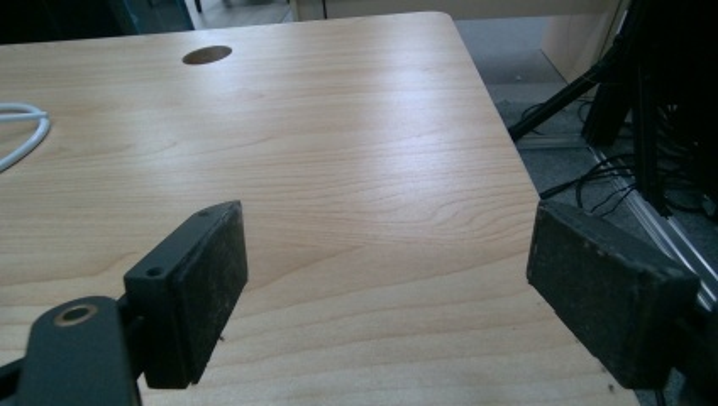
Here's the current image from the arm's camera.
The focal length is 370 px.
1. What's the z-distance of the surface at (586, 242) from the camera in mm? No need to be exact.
76mm
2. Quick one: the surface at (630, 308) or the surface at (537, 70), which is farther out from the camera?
The surface at (537, 70)
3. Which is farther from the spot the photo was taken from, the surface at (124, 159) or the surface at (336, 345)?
The surface at (124, 159)
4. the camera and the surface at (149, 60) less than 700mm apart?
Yep
